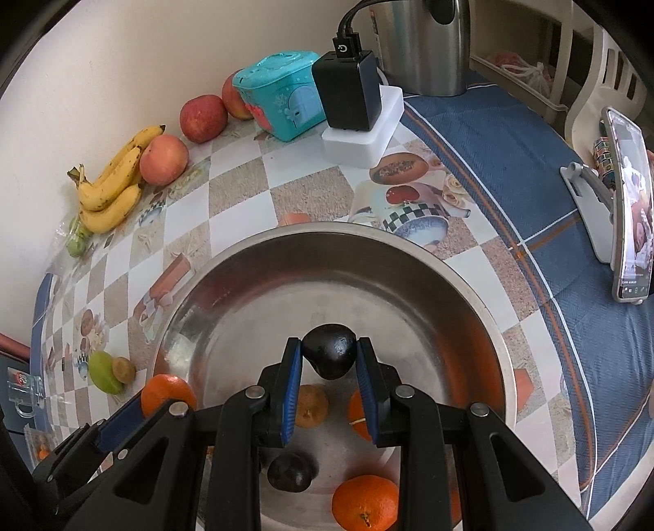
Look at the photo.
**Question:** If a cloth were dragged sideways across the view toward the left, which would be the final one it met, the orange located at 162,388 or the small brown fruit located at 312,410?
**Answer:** The orange

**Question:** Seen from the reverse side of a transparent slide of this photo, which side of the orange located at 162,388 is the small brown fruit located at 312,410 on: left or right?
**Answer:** Left

